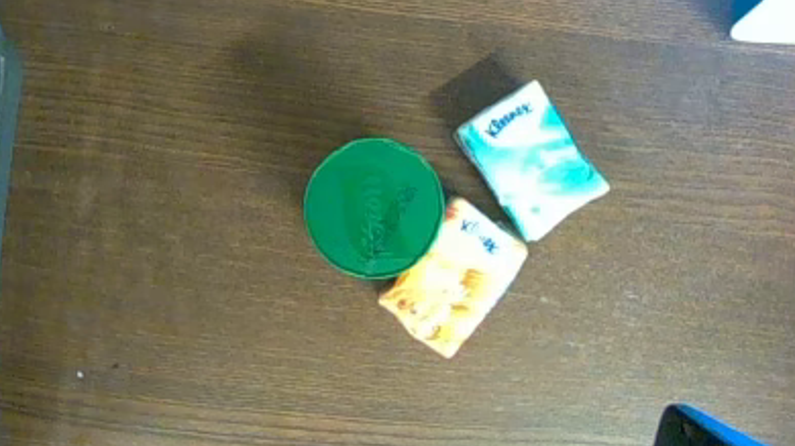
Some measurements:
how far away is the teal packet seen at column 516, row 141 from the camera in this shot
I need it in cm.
Maybe 36.1 centimeters.
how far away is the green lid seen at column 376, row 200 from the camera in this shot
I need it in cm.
Maybe 31.0 centimeters.
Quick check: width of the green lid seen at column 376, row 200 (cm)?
Approximately 6.5 centimeters.
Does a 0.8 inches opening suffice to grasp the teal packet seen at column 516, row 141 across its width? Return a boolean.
false
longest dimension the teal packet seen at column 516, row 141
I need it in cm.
Maybe 7.2 centimeters.
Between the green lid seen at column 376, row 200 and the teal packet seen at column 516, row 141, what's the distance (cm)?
It comes to 10.1 centimeters.
